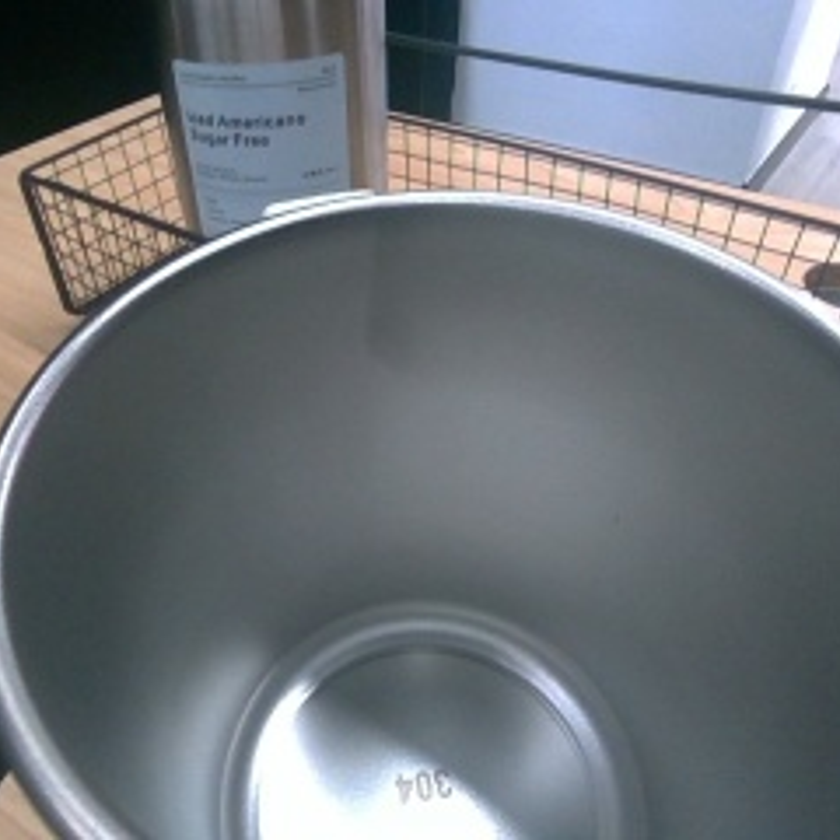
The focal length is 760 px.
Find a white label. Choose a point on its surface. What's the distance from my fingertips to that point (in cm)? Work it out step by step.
Where the fingertips would meet: at (426, 463), depth ≈ 11.2 cm
White label: at (260, 110), depth ≈ 26.1 cm
Forward = object depth - fingertip depth = 26.1 - 11.2 = 14.9 cm
Right of the fingertips ≈ -4.5 cm
Down from the fingertips ≈ -11.3 cm
Total distance = sqrt(forward^2 + right^2 + down^2) = sqrt(14.9^2 + (-4.5)^2 + (-11.3)^2) = 19.2 cm
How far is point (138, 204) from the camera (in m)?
0.49
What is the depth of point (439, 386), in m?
0.10
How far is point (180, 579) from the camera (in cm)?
9.6
